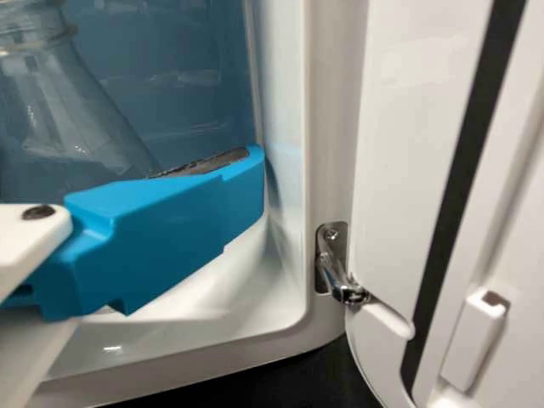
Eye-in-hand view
> Does the camera see the point at column 282, row 94 at a greater distance than the point at column 425, row 325?
yes
> Camera distance of the point at column 541, row 371? Tell me briefly.
I'd say 8.8 cm.
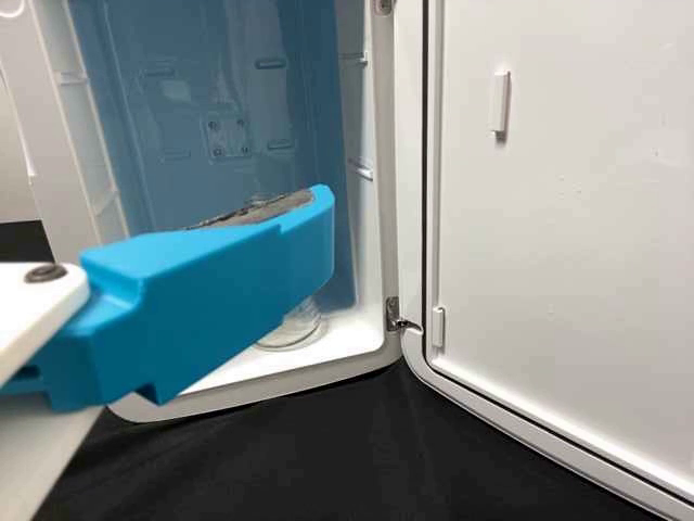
> Does the camera see the point at column 312, row 368 at a greater distance than the point at column 418, row 487?
yes
> Camera distance of the point at column 644, row 343? Tell me briefly.
I'd say 26.6 cm.
